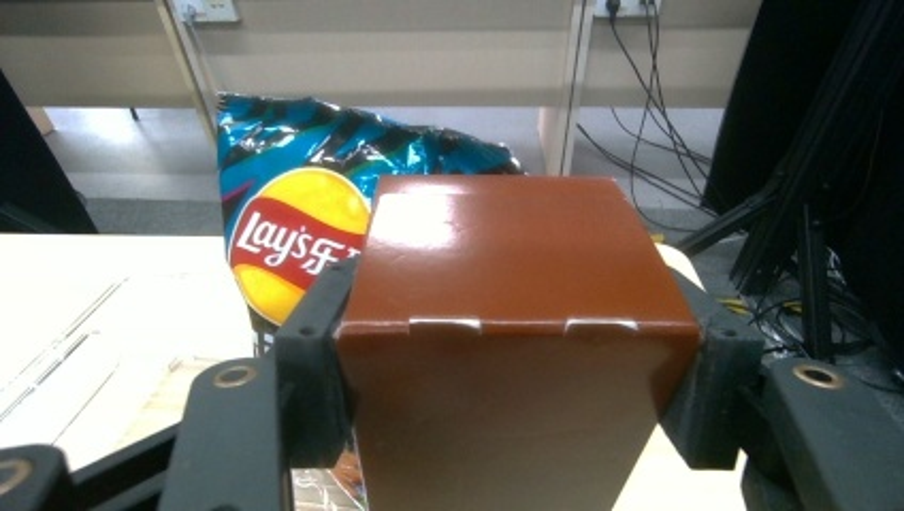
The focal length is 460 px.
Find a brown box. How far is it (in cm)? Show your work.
Location: (519, 335)
Edges: (340, 343), (696, 343)
Apparent size = 696 − 340 = 356 px
Actual size ≈ 5.3 cm
Distance = focal length × actual size / apparent size = 460 × 5.3 / 356 = 6.8 cm
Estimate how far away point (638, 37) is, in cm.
128.6
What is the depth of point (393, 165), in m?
0.144
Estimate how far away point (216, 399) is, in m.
0.064
